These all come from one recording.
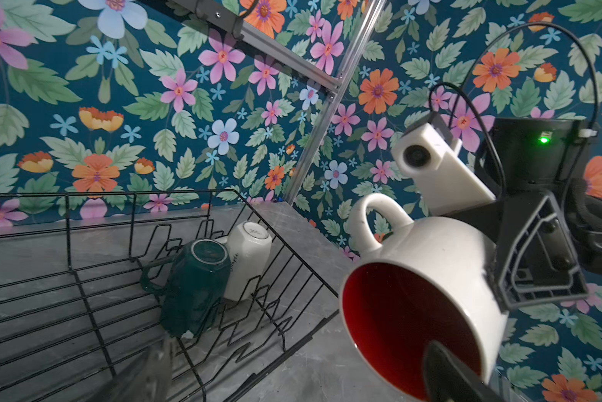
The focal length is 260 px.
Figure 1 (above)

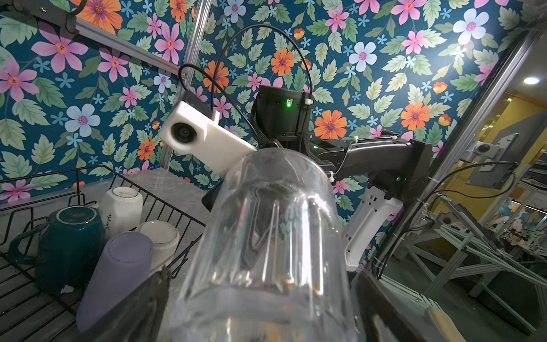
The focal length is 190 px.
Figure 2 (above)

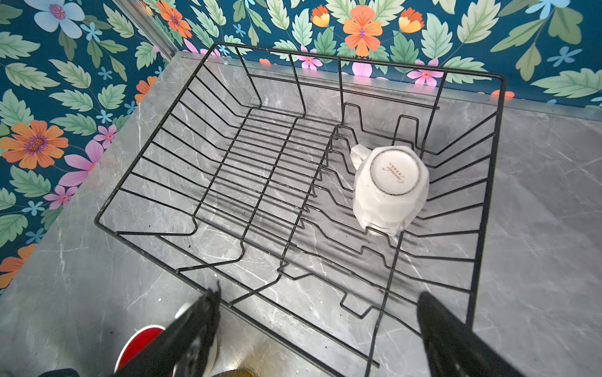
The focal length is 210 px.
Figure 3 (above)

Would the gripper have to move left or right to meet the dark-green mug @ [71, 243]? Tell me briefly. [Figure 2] Left!
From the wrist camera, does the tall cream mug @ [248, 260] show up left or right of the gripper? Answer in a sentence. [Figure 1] Pretty sure it's left.
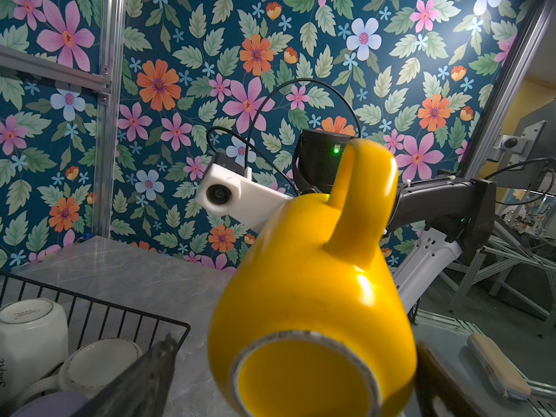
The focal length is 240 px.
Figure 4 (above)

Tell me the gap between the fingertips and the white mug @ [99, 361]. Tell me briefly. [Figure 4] 12.9 in from the fingertips.
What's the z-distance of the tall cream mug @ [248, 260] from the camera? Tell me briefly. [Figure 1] 16.2 in or so.
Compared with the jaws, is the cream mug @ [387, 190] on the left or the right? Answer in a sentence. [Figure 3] I'd say right.
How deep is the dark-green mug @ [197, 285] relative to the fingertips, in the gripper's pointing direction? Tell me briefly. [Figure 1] Roughly 7.4 in ahead of the tips.
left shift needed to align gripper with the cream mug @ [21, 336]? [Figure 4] yes
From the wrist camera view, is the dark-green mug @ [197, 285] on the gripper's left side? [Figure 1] yes
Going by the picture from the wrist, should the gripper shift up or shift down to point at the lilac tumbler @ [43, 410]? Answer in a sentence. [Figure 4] Move down in the image.
